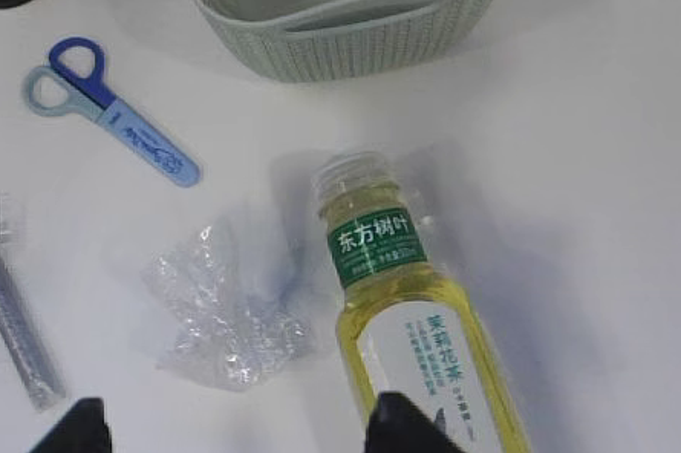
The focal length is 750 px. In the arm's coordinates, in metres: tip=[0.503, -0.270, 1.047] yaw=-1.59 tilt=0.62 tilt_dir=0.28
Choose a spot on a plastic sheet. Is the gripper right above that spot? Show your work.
Plastic sheet: at (225, 322)
Where the gripper would land: (332, 394)
Offset right in the picture ≈ -0.054 m
Offset up in the picture ≈ 0.037 m
Picture right, in the arm's axes = (cos(yaw), sin(yaw)) = (cos(-1.59), sin(-1.59)) = (-0.019, -1.000)
Picture up, in the arm's axes = (-sin(yaw), cos(yaw)) = (1.000, -0.019)
Move = offset right × picture right + offset up × picture up = -0.054 × (-0.019, -1.000) + 0.037 × (1.000, -0.019) = (0.038, 0.053) m
New position = tip + move = (0.503, -0.270) + (0.038, 0.053) = (0.541, -0.217) m
Length of the move = √(0.038² + 0.053²) = 0.065 m
Lined up (within 0.02 m)? 0.065 ≥ 0.02, so no
